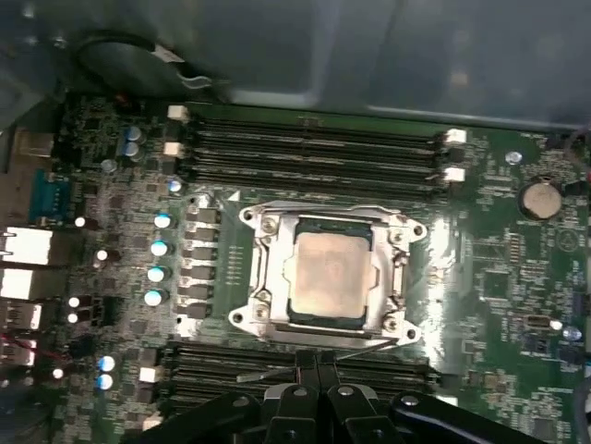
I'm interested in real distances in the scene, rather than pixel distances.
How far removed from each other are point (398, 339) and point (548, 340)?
0.083 meters

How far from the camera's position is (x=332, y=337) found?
195 mm

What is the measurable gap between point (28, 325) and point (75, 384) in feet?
0.134

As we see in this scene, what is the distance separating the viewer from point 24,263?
0.574 ft

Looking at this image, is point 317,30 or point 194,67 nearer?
point 317,30

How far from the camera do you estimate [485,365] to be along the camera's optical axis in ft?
0.642

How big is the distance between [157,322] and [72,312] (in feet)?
0.142

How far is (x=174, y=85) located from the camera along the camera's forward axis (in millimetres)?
195

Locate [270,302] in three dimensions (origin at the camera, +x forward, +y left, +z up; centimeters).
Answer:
(19.5, 1.2, -4.1)

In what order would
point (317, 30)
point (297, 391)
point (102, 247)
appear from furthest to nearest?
point (102, 247) > point (317, 30) > point (297, 391)

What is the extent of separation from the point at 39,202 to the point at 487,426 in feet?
0.730

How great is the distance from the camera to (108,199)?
20.4 cm

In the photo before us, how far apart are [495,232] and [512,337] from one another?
57mm

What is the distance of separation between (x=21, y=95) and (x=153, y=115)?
0.219 feet

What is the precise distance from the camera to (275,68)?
0.578ft

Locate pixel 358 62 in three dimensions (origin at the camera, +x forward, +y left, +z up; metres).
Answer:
(0.159, -0.029, 0.071)

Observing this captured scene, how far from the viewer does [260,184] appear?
204 mm

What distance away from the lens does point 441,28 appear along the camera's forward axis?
131mm

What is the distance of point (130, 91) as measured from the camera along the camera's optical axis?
204mm

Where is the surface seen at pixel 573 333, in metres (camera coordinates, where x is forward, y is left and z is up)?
(0.196, -0.152, -0.058)

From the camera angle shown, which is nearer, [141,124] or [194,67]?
[194,67]

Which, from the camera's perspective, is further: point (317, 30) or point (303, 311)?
point (303, 311)

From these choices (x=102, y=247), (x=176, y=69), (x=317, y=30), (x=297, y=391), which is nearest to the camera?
(x=297, y=391)
